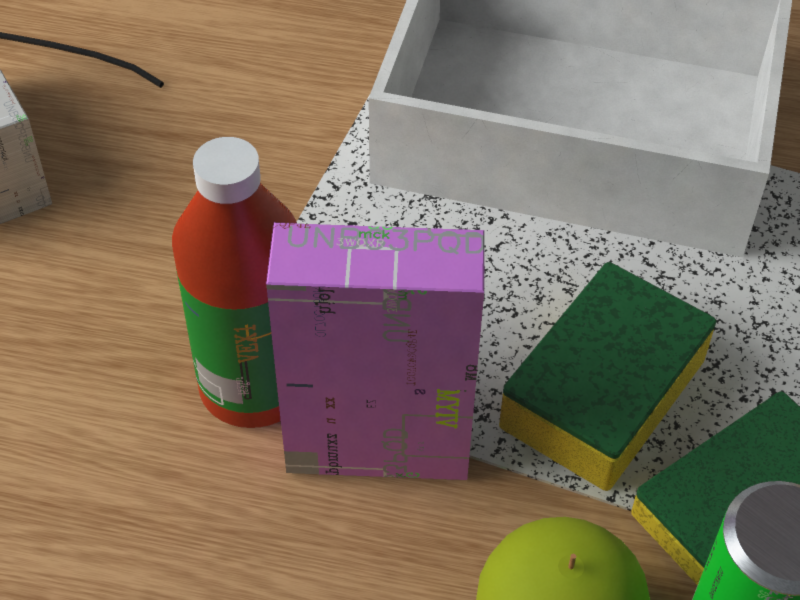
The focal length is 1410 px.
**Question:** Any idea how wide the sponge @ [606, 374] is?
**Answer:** Approx. 76 millimetres.

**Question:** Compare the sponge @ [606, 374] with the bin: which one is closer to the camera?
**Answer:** The sponge.

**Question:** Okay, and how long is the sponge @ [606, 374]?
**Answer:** Approx. 114 millimetres.

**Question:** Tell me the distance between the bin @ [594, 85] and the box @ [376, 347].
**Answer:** Approx. 348 millimetres.

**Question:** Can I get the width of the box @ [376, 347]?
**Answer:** Approx. 96 millimetres.

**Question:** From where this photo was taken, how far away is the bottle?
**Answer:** Approx. 668 millimetres.

